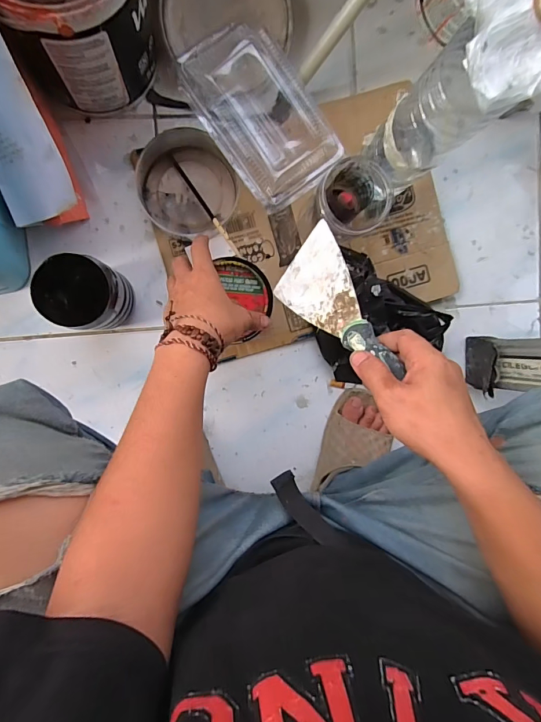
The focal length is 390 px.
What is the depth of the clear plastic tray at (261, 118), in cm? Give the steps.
Edge pixels: (206, 38), (308, 191)
True size: about 25.1 cm
Size in the image = sqrt((308 - 206)^2 + (191 - 38)^2) = 184 px
Depth = focal length * true size / size in the image = 390 * 25.1 / 184 = 53.2 cm
